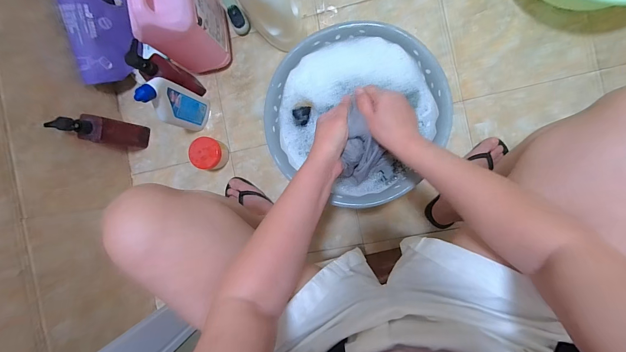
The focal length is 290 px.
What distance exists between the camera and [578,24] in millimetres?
584

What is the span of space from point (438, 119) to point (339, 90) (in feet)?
0.542

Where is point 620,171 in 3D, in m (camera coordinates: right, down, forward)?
(0.278, -0.004, 0.262)

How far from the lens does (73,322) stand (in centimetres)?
46.2

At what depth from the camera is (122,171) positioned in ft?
2.170

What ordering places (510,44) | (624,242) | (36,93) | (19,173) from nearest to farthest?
(624,242), (19,173), (36,93), (510,44)

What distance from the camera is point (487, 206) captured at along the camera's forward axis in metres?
0.312

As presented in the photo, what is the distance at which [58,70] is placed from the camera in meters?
0.554

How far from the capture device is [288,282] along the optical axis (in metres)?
0.322

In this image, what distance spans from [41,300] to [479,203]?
612mm

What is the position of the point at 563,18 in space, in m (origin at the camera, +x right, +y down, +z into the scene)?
(0.510, -0.322, 0.591)

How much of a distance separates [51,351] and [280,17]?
0.656 m

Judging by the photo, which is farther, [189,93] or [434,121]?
[189,93]

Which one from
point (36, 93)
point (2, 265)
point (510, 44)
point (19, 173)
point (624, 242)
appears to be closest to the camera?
point (624, 242)

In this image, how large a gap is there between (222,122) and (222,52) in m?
0.157

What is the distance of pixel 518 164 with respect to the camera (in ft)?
1.147

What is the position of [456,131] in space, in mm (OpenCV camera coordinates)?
(318, -99, 643)

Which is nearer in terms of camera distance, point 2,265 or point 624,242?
point 624,242

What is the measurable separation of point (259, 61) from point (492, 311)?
2.155ft

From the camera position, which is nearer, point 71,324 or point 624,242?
point 624,242

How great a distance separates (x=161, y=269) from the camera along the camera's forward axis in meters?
0.294

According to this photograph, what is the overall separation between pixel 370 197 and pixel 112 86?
62.9 centimetres

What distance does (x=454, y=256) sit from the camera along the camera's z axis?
1.266 ft
